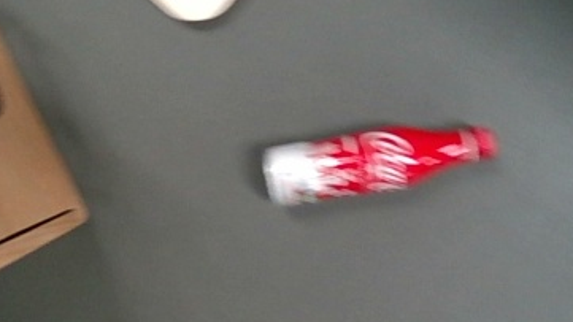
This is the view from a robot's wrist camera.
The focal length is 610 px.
The red bottle — real length in m? 0.198 m.
How much is the width of the red bottle in m? 0.055 m.
Report the depth value at the red bottle. Use m. 0.517 m.
